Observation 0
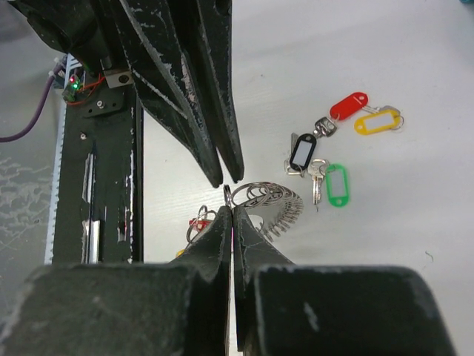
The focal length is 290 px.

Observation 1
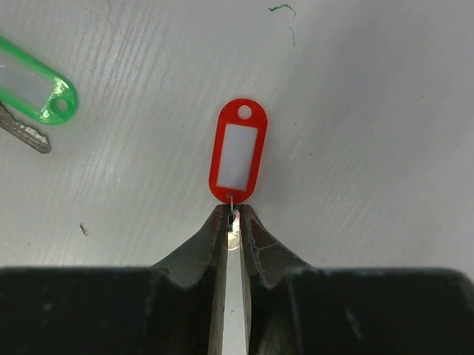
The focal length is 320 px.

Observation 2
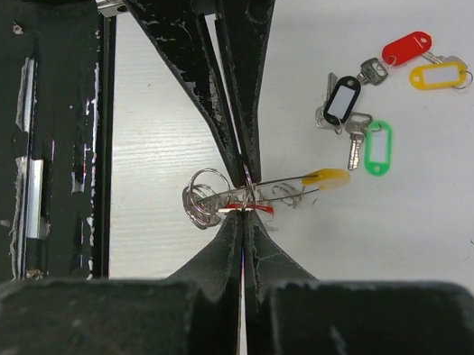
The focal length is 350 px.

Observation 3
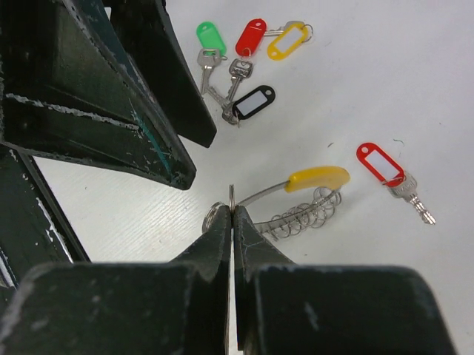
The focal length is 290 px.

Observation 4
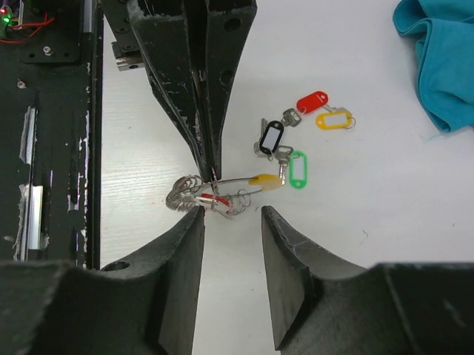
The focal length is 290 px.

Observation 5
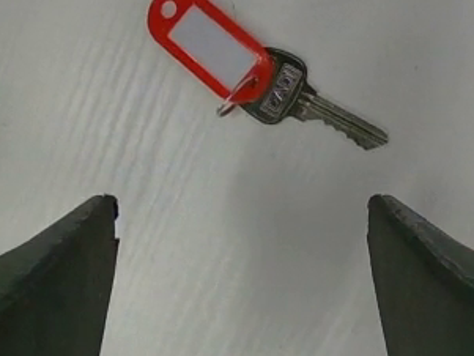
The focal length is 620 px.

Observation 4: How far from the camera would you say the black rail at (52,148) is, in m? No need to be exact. approx. 0.33 m
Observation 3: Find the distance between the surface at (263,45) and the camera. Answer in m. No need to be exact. approx. 0.30 m
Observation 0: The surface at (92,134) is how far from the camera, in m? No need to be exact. approx. 0.42 m
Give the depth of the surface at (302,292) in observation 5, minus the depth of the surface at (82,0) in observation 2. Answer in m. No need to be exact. -0.13 m
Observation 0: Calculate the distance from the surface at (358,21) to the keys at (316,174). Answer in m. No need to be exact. approx. 0.22 m
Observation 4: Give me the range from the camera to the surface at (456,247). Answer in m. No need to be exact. approx. 0.35 m
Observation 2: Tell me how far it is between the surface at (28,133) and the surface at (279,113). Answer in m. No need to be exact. approx. 0.23 m
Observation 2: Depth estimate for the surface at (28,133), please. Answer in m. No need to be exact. approx. 0.32 m
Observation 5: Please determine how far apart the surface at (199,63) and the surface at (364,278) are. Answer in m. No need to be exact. approx. 0.09 m
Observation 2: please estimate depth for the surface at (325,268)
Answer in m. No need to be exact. approx. 0.29 m
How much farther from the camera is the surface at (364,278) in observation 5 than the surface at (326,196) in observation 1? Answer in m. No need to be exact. 0.05 m
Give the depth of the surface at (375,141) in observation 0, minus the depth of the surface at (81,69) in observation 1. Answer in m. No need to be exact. 0.19 m
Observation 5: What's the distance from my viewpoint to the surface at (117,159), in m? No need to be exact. approx. 0.21 m
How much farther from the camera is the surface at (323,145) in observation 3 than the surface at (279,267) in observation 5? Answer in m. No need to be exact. 0.07 m
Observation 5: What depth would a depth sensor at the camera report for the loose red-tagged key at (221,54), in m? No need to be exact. approx. 0.20 m
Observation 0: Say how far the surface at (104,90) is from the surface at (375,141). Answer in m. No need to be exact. approx. 0.38 m
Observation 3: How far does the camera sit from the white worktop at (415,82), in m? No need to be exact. approx. 0.28 m
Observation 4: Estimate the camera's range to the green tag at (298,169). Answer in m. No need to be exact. approx. 0.36 m
